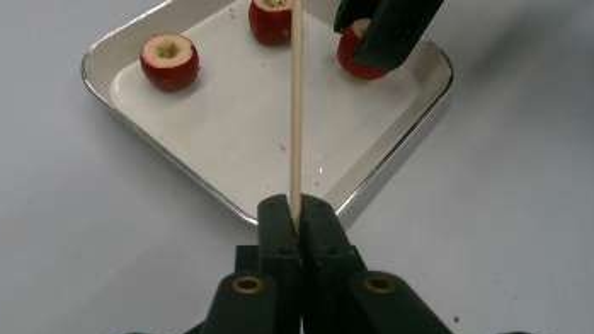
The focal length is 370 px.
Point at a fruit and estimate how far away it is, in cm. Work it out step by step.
Position in the image: (167, 55)
Opposite edges: (140, 62), (198, 62)
Apparent span = 198 - 140 = 58 px
Actual span ≈ 2.8 cm
Depth = focal length * actual span / apparent span = 370 * 2.8 / 58 = 17.9 cm
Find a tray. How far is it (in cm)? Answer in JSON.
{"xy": [215, 125], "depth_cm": 18.4}
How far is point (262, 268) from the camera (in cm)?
7.8
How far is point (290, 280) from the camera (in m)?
0.078
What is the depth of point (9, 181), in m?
0.167
